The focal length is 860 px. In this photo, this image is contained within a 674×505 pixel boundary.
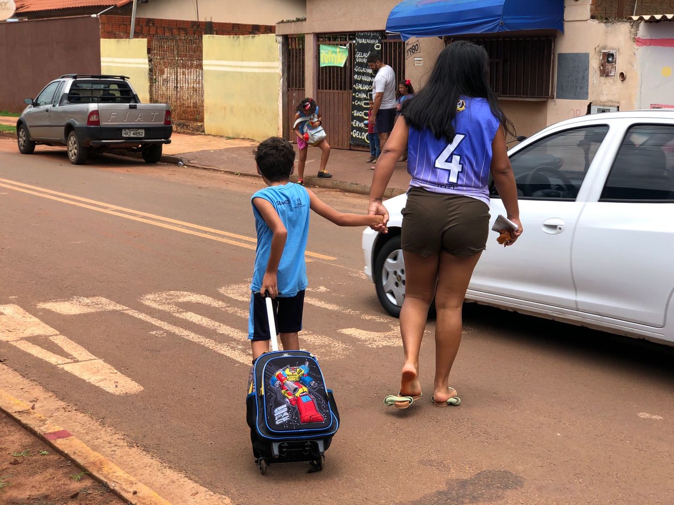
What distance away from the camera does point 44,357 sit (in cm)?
585

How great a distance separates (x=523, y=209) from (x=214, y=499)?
9.95ft

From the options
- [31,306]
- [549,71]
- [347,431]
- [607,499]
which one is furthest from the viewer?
[549,71]

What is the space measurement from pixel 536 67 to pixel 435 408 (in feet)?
35.4

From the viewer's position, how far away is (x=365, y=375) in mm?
5461

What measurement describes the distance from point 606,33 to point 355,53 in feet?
20.2

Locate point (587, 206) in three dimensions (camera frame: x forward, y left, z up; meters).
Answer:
(5.46, -1.59, 0.29)

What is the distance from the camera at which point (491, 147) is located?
4.56 meters

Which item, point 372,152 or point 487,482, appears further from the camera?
point 372,152

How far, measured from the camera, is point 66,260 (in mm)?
8750

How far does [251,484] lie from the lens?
3.98 meters

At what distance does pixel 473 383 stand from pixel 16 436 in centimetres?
266

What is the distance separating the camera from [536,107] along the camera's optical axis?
48.2 feet

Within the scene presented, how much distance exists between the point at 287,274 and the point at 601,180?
2.29 m

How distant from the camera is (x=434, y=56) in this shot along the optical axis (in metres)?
16.4

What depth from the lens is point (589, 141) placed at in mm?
5648

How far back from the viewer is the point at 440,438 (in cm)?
446

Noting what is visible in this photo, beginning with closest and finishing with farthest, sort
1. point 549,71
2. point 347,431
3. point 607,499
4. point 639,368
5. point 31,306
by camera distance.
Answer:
point 607,499 < point 347,431 < point 639,368 < point 31,306 < point 549,71

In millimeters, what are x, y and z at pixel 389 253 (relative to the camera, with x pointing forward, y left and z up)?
(6703, -410, -9)

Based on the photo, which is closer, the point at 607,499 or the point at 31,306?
the point at 607,499

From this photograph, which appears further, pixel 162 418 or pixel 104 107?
pixel 104 107

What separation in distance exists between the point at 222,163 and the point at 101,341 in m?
12.1

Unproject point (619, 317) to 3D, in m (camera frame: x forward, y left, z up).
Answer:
(5.29, -1.73, -0.40)
